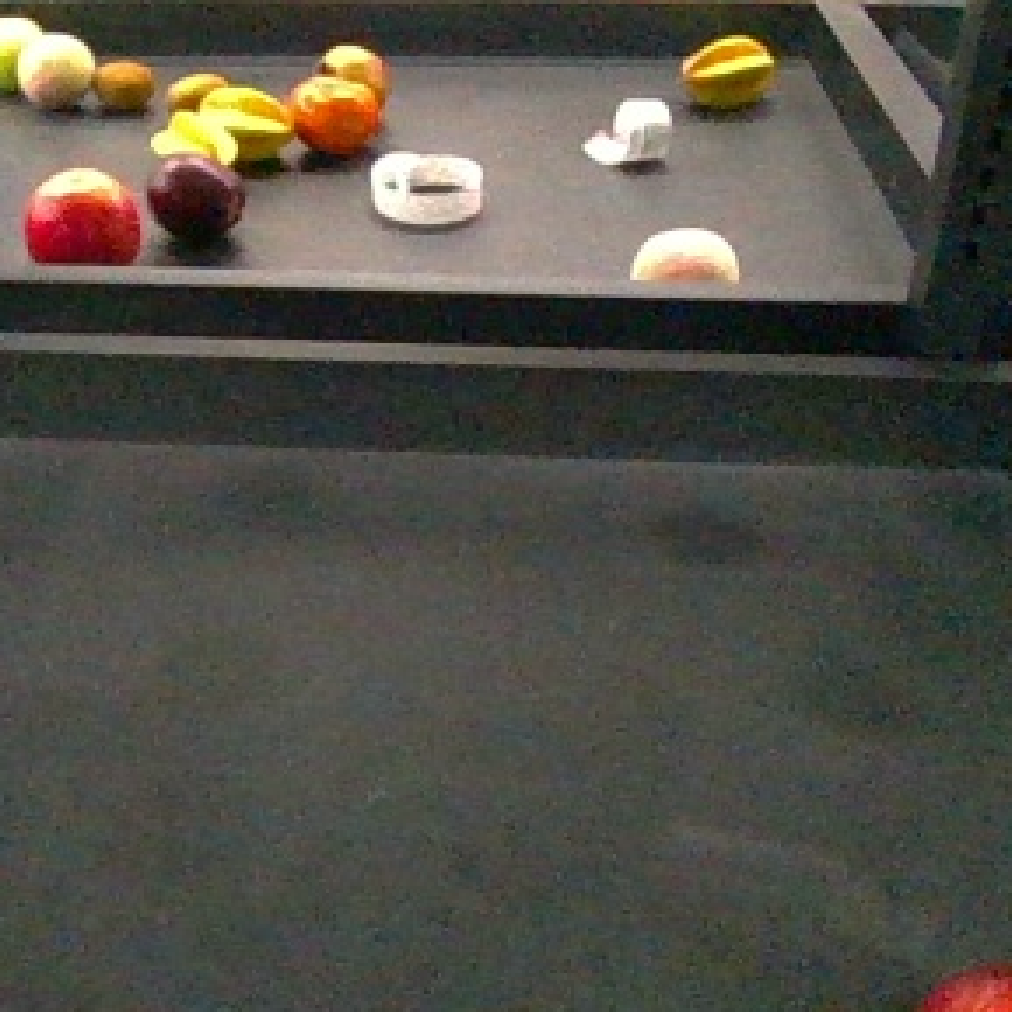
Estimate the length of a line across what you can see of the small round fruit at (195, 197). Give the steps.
Real span ≈ 8.0 cm
Opposite edges: (148, 197), (243, 197)
Span in the image = 243 − 148 = 95 px
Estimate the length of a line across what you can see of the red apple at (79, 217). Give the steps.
Real span ≈ 8.8 cm
Opposite edges: (26, 217), (138, 217)
Span in the image = 138 − 26 = 112 px
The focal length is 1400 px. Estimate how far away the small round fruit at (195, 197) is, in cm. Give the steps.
Depth = focal length × real span ÷ span in the image = 1400 × 8.0 ÷ 95 = 117.9 cm
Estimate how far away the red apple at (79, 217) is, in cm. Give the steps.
Depth = focal length × real span ÷ span in the image = 1400 × 8.8 ÷ 112 = 110.0 cm
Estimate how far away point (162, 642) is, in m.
0.76
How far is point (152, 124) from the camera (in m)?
1.41
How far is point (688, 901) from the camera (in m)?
0.61
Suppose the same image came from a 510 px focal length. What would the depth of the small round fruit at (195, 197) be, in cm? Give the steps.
Depth = focal length × real span ÷ span in the image = 510 × 8.0 ÷ 95 = 42.9 cm
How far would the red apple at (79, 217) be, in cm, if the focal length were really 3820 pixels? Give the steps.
Depth = focal length × real span ÷ span in the image = 3820 × 8.8 ÷ 112 = 300.1 cm
